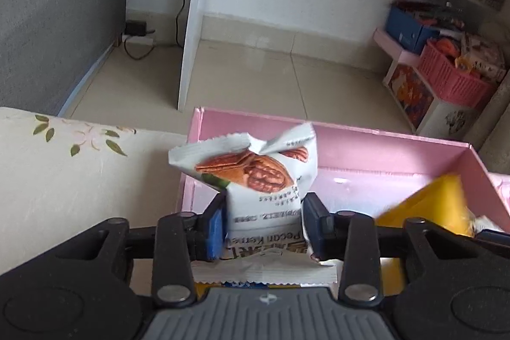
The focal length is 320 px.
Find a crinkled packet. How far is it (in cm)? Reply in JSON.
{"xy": [265, 178], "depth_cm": 12.8}
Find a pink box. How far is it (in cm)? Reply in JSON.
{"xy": [370, 170], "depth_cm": 27.0}
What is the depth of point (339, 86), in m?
1.05
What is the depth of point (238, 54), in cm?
104.7
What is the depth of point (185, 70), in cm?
69.9
